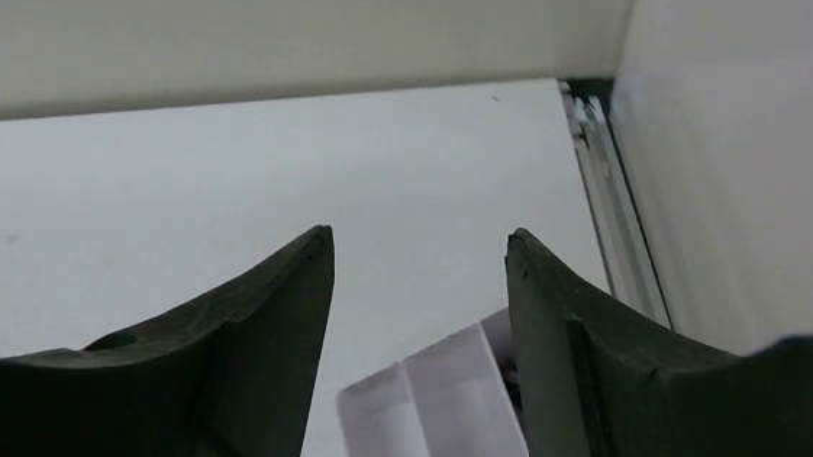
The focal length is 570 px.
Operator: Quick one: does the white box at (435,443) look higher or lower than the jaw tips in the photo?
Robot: In the photo, the white box at (435,443) appears lower than the jaw tips.
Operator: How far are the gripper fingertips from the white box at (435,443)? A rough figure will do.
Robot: Estimated at 9 inches.
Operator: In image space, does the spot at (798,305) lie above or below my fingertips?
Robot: The spot at (798,305) appears below the fingertips in the frame.
